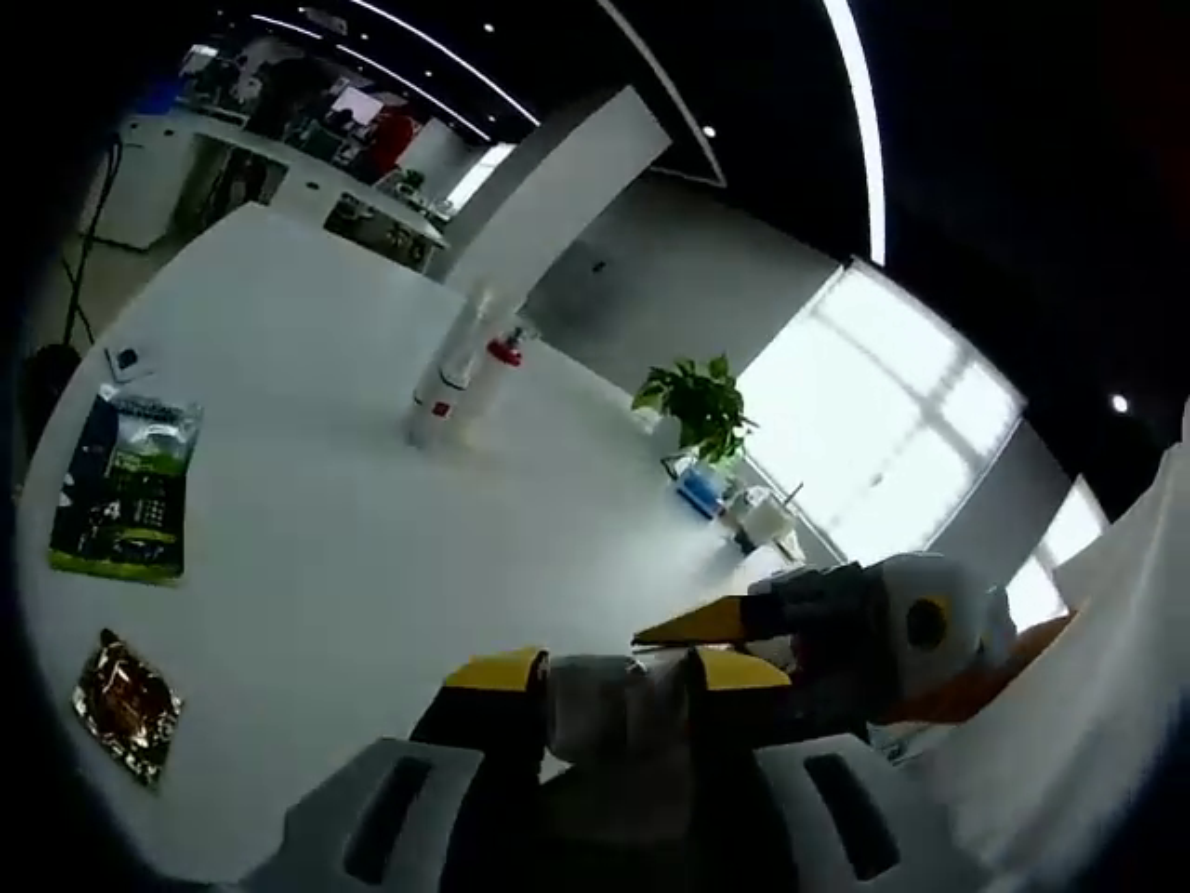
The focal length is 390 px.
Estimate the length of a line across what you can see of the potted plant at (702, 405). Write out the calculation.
Physical span ≈ 35.9 cm
Edge pixels: (665, 368), (740, 443)
Apparent span = √((740 − 665)² + (443 − 368)²) = 106 px
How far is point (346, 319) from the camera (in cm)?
45.6
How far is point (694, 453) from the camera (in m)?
1.34
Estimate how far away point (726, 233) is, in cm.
277.5
